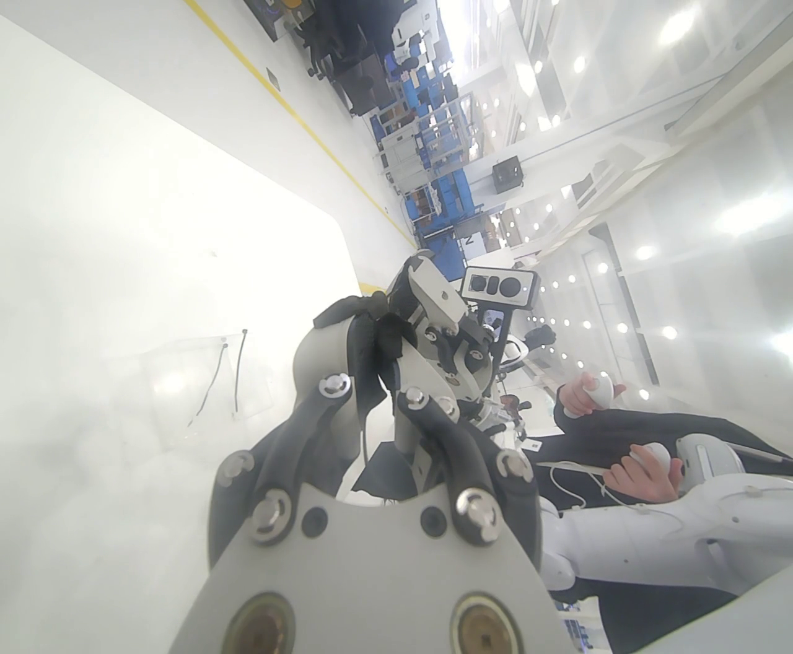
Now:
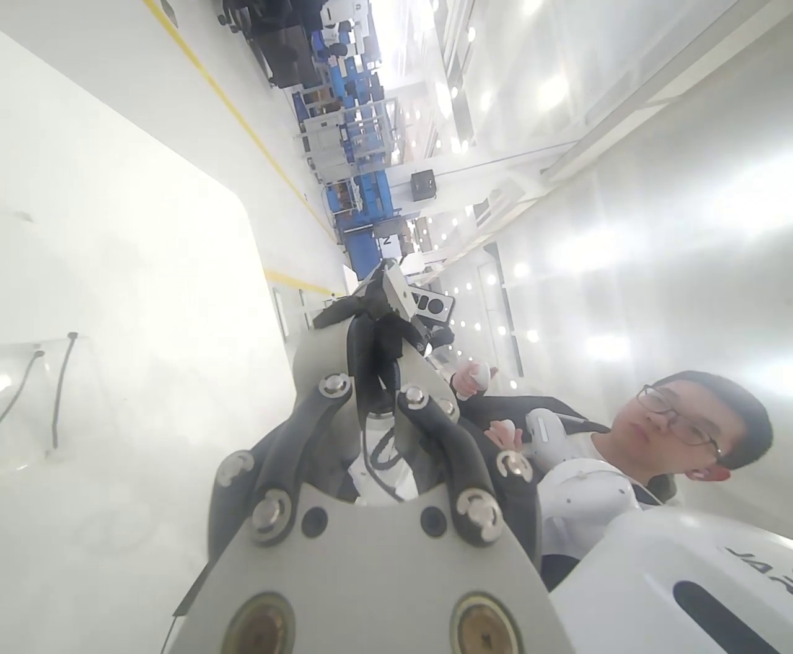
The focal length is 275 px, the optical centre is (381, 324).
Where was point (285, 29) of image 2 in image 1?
[362, 61]
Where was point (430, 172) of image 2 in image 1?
[514, 159]
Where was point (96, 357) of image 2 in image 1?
[253, 349]
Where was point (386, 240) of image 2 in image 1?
[469, 240]
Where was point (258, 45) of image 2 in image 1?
[340, 83]
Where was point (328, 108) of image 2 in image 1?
[402, 122]
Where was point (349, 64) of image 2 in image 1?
[420, 74]
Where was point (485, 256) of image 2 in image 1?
[592, 241]
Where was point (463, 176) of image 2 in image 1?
[555, 155]
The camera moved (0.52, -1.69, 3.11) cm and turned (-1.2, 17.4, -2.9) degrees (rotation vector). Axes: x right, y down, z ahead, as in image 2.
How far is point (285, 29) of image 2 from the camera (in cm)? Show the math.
In image 1: (362, 61)
Lens distortion: small
Without the rotation = (362, 61) rotated by (1.2, -17.4, 2.9) degrees = (287, 29)
Disparity in x = 287 - 285 = 2 px, too small to triangulate
Estimated depth: about 299.8 cm
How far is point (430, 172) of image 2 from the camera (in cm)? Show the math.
In image 1: (514, 159)
Lens distortion: small
Without the rotation = (514, 159) rotated by (1.2, -17.4, 2.9) degrees = (430, 172)
Disparity in x = 430 - 430 = 0 px, too small to triangulate
Estimated depth: about 554.4 cm
